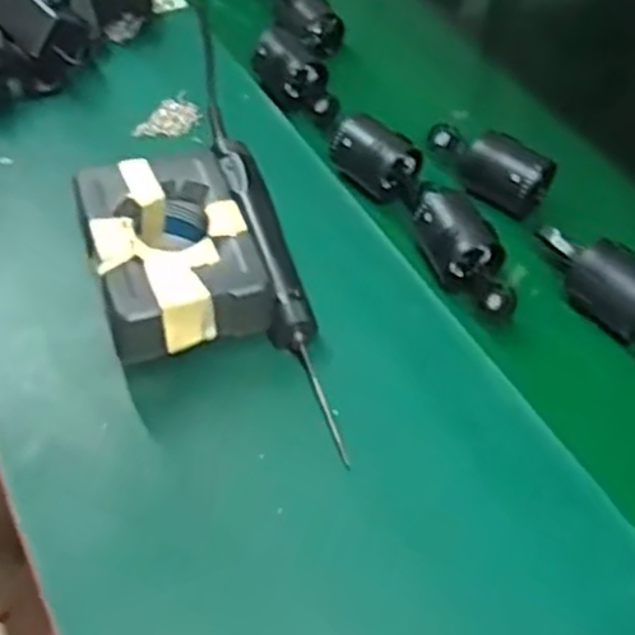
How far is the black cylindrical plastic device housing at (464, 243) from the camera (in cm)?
68.8
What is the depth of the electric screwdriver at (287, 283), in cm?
64.8
